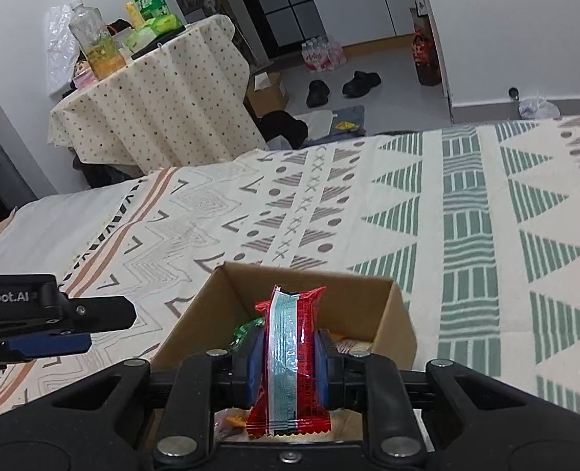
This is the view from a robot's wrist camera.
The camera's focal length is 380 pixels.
Query: closest to cam between the red snack packet at pixel (292,358) and the point at (337,381)?
Result: The point at (337,381).
Query: Need depth of the dotted-cloth table at pixel (157,97) from the camera. Report lengths in centimeters.
Result: About 81.9 centimeters.
Query: What's the camera's distance to the point at (527,292) in centimeters?
Result: About 28.9 centimeters.
